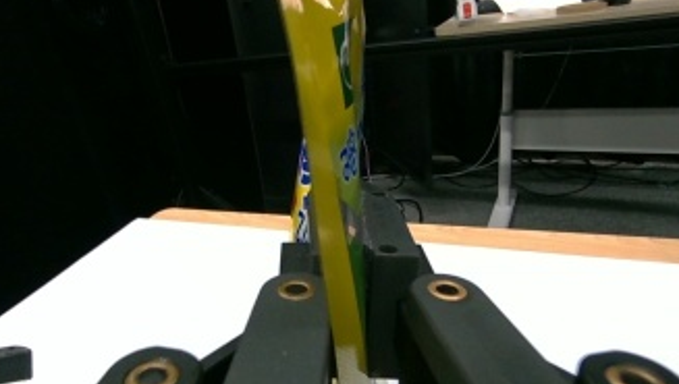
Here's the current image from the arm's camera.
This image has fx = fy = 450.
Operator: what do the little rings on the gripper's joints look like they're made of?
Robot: they look like they're made of a brassy metal.
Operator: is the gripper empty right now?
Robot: no, there's something held between its fingers.
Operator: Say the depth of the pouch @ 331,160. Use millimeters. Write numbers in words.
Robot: Sixty-seven millimetres
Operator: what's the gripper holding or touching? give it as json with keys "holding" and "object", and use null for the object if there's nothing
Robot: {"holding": true, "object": "yellow packet with blue and green markings"}
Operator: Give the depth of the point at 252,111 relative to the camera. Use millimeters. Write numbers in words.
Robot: One thousand four hundred fifty-nine millimetres
